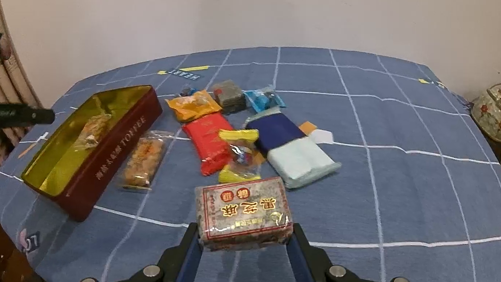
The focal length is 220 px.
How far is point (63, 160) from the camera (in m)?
0.310
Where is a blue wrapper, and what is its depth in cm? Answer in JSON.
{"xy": [264, 99], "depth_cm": 30.0}
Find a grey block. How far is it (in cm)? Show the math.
Position in the image: (227, 95)
Edges: (216, 101), (243, 92)
Size in the image = √((243 − 216)² + (101 − 92)²) = 28 px
Real size ≈ 4.1 cm
Depth = focal length × real size ÷ size in the image = 220 × 4.1 ÷ 28 = 32.2 cm
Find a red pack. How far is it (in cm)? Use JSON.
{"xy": [209, 143], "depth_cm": 26.1}
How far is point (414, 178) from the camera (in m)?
0.201
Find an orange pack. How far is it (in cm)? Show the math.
Position in the image: (193, 105)
Edges: (173, 112), (214, 100)
Size in the image = √((214 − 173)² + (112 − 100)²) = 43 px
Real size ≈ 6.4 cm
Depth = focal length × real size ÷ size in the image = 220 × 6.4 ÷ 43 = 32.7 cm
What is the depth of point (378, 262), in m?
0.153
